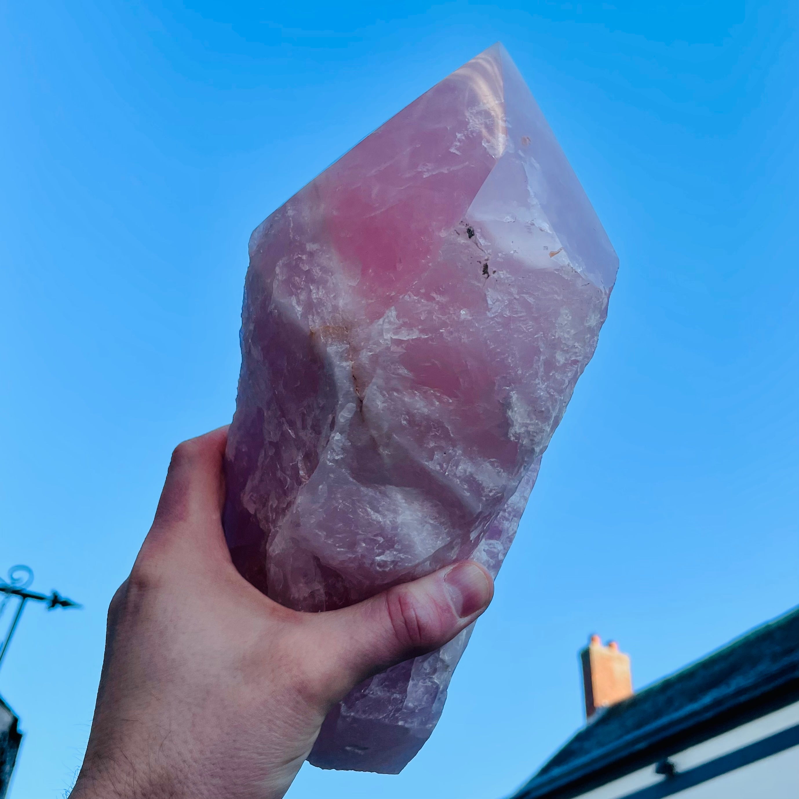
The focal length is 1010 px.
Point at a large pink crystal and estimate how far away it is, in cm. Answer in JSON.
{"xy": [409, 369], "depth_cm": 37.0}
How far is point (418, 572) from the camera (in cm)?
39.1
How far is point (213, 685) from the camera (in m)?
0.37
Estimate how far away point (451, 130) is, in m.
0.39
